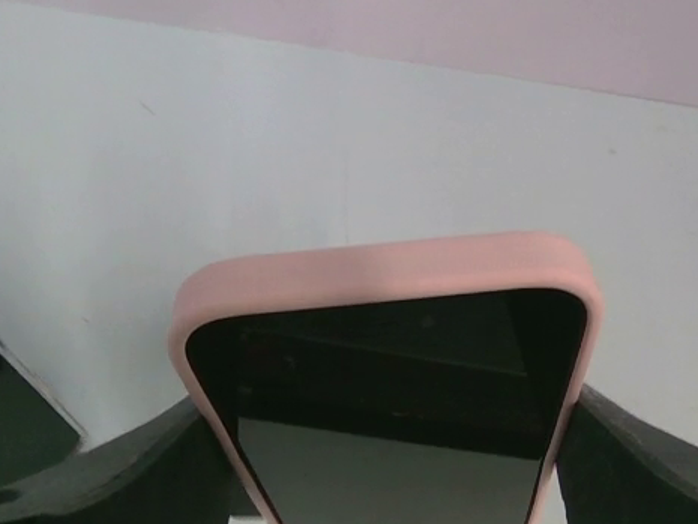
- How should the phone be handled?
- Grip it gently by the edges of its case and avoid pressing on the screen.
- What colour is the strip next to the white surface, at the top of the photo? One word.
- Pink
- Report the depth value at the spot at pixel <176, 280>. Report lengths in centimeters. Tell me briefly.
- Depth: 40.5 cm.
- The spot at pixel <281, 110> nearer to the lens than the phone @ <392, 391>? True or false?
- false
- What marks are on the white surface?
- It has a few small, faint scratches and specks.
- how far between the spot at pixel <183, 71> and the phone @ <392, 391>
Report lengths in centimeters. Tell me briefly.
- About 41.1 cm.
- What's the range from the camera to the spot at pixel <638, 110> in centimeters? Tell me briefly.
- Looks like 55.8 cm.
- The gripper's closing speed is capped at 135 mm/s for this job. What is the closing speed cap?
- 135 mm/s
